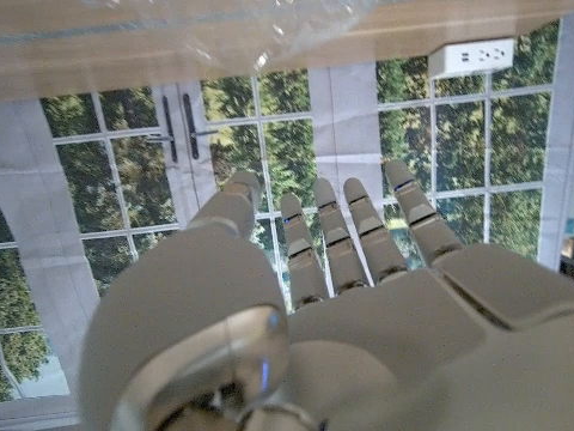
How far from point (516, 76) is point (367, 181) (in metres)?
0.385

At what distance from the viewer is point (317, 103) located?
591mm

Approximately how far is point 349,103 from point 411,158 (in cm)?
18.8

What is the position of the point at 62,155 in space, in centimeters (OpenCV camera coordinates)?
(-48.6, -12.0, 64.2)

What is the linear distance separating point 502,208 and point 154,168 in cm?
82.6

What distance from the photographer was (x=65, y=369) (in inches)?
29.78

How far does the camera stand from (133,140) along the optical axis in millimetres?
624

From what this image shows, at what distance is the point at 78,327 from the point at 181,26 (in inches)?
28.54

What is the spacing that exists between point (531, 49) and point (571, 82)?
0.109 metres

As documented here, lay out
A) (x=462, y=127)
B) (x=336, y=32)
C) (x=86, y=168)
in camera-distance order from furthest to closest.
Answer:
(x=86, y=168)
(x=462, y=127)
(x=336, y=32)

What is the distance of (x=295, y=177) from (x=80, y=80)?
0.425 meters

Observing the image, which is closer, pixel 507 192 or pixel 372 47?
pixel 372 47

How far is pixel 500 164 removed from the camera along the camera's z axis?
0.584 m

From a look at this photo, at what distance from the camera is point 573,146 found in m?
0.545

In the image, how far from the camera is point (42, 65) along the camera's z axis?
0.434 meters

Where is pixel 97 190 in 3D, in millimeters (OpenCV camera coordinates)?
(-423, -50, 653)

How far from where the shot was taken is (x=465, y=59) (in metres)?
0.491

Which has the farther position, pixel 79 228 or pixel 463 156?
pixel 79 228

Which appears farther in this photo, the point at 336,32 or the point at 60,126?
the point at 60,126

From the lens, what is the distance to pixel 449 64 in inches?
19.55

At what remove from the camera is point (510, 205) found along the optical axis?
59.6 cm

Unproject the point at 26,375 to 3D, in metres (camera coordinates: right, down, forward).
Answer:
(-0.674, 0.386, 0.764)

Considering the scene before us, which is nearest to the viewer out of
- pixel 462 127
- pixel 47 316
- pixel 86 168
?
pixel 462 127
